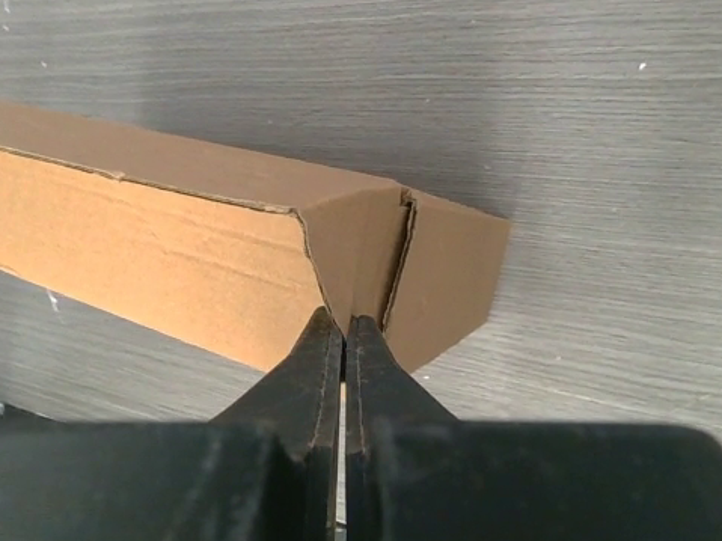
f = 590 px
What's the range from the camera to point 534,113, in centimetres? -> Point 534,113 sits about 31.7 cm away.
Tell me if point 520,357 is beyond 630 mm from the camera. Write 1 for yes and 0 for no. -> 0
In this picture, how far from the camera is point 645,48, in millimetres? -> Approximately 294 mm.
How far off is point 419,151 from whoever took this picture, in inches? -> It's roughly 13.5 in from the lens.
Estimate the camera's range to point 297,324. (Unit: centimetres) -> Maybe 16.6 cm.
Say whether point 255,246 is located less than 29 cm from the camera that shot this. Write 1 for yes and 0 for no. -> 1
